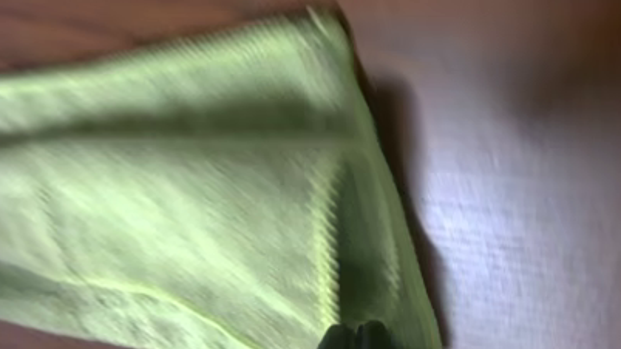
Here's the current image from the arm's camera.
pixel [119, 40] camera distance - 0.175 metres
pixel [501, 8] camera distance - 0.108 metres
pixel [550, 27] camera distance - 0.104 metres
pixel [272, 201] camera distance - 0.147 metres
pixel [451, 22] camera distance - 0.115 metres
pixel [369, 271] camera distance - 0.144 metres
